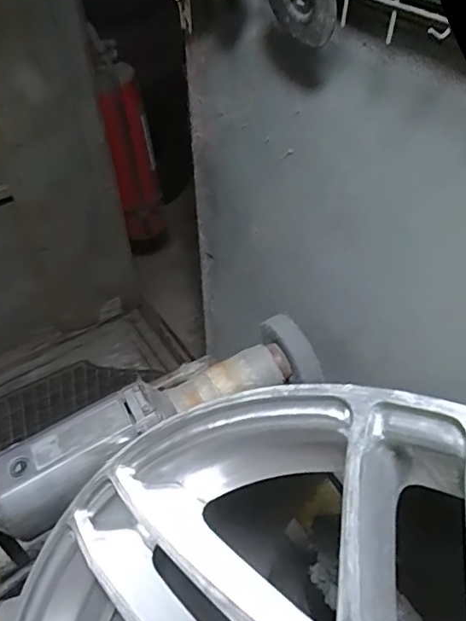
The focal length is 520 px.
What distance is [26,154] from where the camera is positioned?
4.356ft

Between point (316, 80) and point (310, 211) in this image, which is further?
point (310, 211)

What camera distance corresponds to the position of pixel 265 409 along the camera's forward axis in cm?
27.1

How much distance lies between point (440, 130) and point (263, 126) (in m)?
0.269

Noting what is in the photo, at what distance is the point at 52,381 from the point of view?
1.521 metres

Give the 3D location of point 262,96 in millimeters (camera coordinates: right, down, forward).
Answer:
(38, -278, 662)

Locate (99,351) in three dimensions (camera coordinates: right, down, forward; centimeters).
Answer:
(-40.5, 12.3, 157.5)

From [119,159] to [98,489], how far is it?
1.226 m

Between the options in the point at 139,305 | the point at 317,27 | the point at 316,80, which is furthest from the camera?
the point at 139,305

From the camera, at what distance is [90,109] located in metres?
1.300

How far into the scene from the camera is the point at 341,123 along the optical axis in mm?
588

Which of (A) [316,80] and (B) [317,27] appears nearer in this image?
(B) [317,27]

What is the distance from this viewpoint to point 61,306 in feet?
5.021

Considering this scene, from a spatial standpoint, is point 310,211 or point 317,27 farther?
point 310,211

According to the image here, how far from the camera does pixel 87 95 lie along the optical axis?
127.7cm

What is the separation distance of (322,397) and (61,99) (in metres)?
1.239

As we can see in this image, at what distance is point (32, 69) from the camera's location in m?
1.165

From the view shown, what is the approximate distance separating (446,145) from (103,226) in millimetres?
1194

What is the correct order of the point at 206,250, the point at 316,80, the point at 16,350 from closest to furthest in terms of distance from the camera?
the point at 316,80 < the point at 206,250 < the point at 16,350

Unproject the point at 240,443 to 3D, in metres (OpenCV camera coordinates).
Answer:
(0.004, 0.078, 0.307)

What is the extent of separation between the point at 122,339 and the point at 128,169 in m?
0.516

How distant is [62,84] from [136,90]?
19.4 cm

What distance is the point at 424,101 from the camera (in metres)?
0.485
